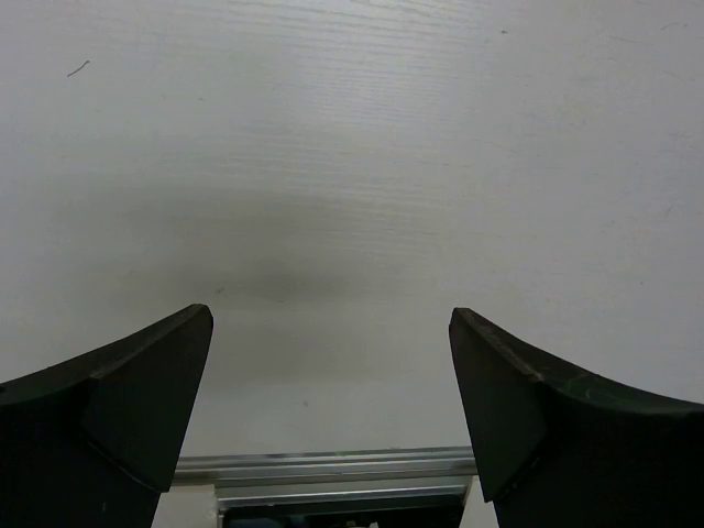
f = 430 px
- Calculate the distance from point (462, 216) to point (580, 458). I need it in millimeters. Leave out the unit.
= 216
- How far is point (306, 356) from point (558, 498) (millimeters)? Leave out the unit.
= 228
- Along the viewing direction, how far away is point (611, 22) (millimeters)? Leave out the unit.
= 238
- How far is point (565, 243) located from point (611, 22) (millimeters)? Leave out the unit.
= 131
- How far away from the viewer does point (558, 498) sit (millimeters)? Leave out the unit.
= 75
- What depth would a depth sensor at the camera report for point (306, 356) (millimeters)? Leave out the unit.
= 293
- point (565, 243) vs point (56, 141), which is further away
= point (565, 243)
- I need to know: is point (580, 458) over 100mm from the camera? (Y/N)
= N
